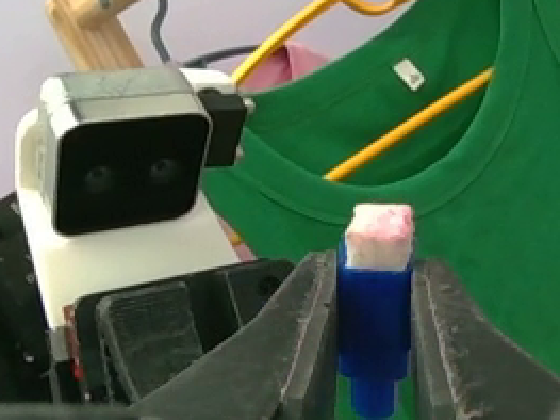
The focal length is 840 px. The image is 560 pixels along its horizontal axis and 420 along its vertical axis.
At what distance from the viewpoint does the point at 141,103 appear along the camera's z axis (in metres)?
0.230

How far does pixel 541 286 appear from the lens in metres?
0.510

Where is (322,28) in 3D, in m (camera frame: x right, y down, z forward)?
(0.042, -0.173, 0.795)

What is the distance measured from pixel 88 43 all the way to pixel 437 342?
0.584 meters

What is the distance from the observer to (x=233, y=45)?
30.70 inches

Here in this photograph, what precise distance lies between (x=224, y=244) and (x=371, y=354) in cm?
13.1

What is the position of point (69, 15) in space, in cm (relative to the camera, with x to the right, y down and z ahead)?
(-15.5, -14.4, 63.8)

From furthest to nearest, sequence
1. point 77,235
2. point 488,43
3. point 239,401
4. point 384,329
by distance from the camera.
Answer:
point 488,43, point 77,235, point 384,329, point 239,401

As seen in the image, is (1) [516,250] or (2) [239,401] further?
(1) [516,250]

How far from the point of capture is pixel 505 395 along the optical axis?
82mm

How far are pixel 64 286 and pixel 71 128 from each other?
0.048 m

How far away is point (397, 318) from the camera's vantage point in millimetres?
134

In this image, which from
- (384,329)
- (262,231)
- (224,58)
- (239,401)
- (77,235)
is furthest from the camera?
(224,58)

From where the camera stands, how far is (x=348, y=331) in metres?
0.136

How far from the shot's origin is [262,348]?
0.100 m

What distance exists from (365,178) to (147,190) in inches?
9.66

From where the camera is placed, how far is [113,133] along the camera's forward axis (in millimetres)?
225

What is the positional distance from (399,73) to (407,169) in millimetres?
57

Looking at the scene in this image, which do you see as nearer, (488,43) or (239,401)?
(239,401)

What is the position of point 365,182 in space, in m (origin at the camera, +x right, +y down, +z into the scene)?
(0.049, -0.016, 0.476)

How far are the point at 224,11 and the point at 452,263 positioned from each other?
39.4 centimetres

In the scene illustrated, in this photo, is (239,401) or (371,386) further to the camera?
(371,386)

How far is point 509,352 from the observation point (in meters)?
0.095
